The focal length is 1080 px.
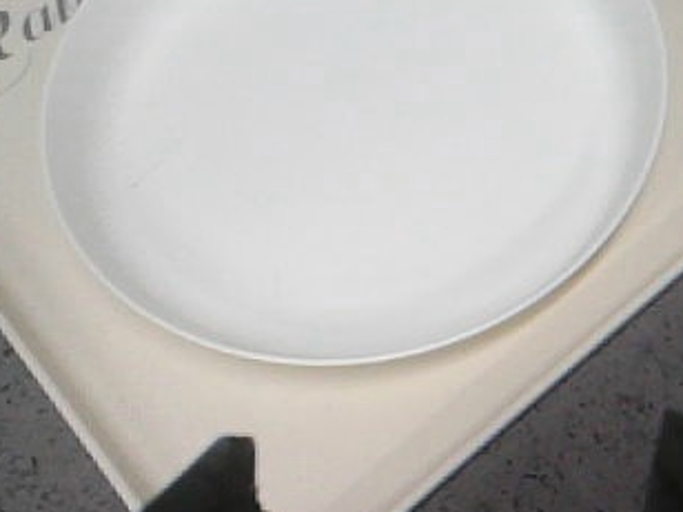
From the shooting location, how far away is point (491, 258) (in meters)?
0.306

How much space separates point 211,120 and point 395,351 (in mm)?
104

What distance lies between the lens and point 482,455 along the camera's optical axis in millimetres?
282

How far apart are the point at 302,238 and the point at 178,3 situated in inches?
3.91

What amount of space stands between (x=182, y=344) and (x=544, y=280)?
0.103 m

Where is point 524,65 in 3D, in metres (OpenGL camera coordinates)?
(0.057, 0.059, -0.334)

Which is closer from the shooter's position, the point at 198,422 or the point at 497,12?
the point at 198,422

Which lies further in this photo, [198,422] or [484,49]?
[484,49]

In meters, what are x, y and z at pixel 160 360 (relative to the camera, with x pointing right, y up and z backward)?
(-0.050, -0.029, -0.313)

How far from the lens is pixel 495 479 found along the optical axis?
0.913 ft

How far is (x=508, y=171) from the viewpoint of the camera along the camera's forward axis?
0.318 metres

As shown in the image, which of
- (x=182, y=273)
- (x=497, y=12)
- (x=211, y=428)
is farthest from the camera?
(x=497, y=12)

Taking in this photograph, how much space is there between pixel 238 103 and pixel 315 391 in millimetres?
101

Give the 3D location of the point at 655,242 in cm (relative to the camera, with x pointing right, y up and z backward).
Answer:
(8.9, 0.4, -30.1)

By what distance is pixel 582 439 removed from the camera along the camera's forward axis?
27.9 cm

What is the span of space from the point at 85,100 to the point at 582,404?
0.585ft

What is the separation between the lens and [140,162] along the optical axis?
0.344 metres

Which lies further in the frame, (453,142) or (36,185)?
(36,185)

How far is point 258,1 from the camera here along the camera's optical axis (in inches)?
14.42

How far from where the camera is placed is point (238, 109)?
347 mm

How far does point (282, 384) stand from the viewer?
11.91 inches

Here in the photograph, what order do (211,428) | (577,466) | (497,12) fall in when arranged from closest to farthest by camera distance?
1. (577,466)
2. (211,428)
3. (497,12)

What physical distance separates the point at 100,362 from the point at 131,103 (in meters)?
0.087
